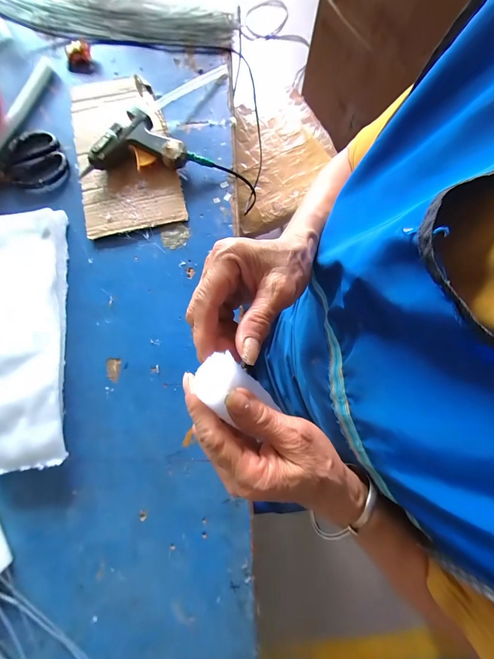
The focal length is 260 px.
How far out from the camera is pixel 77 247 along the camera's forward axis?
380mm

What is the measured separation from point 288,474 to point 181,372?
8.69 inches

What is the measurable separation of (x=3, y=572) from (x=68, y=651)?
11.3 cm

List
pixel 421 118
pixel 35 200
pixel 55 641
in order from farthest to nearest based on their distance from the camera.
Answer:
pixel 35 200 > pixel 55 641 > pixel 421 118

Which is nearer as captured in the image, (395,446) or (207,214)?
(395,446)

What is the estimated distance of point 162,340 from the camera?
1.156 ft

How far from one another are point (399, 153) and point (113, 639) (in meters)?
0.547

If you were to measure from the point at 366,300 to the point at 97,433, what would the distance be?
1.147 feet

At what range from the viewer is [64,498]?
31.9 cm

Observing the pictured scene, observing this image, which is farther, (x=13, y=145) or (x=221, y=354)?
(x=13, y=145)

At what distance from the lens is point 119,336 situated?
355 millimetres

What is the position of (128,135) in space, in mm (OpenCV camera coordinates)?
(-172, -280, 374)

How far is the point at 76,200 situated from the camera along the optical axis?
1.278ft

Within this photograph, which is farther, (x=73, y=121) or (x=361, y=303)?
(x=73, y=121)

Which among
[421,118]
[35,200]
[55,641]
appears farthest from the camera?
[35,200]

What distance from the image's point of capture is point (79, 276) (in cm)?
37.2

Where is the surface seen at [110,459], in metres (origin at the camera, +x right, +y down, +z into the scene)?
(-0.171, 0.163, 0.325)

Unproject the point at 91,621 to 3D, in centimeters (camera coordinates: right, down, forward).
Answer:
(-17.5, 32.8, 29.1)

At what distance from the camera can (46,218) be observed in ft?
1.176

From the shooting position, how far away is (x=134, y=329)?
14.00 inches

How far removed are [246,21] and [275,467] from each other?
1767 millimetres

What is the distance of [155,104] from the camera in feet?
1.353

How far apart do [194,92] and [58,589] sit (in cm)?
71.7
